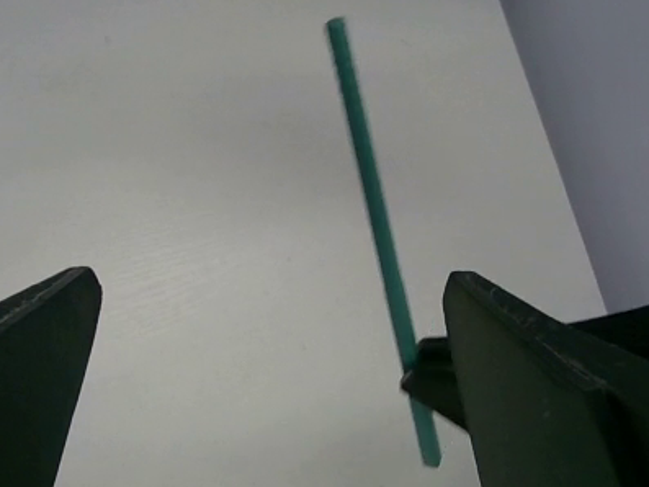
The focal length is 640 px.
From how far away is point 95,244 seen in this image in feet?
1.363

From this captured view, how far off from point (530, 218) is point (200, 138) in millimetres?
381

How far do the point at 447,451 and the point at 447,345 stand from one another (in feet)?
1.257

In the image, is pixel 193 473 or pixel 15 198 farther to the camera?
pixel 193 473

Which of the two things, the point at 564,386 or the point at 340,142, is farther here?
the point at 340,142

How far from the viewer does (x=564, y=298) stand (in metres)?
0.696

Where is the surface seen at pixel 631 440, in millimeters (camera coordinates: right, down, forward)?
(33, 21, 71)

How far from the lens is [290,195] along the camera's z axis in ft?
1.680

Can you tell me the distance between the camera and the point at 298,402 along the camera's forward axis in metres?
0.484

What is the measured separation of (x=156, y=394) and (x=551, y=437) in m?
0.366

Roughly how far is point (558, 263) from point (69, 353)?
0.645m

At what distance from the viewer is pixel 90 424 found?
39.5 centimetres

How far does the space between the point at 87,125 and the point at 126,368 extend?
0.165 meters

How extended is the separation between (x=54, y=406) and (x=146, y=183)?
0.334 meters

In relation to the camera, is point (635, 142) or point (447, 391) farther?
point (635, 142)

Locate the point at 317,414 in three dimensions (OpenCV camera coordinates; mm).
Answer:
(-5, 129, 492)

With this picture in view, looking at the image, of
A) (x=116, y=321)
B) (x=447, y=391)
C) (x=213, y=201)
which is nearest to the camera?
(x=447, y=391)

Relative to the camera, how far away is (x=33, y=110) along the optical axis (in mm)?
405

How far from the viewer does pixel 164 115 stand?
18.10 inches

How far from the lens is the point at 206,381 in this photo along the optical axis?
0.445 m

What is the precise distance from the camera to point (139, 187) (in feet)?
1.442

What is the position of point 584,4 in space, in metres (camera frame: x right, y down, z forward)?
(0.289, -0.267, 0.708)

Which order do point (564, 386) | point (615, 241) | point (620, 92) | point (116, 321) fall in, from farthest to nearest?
1. point (615, 241)
2. point (620, 92)
3. point (116, 321)
4. point (564, 386)
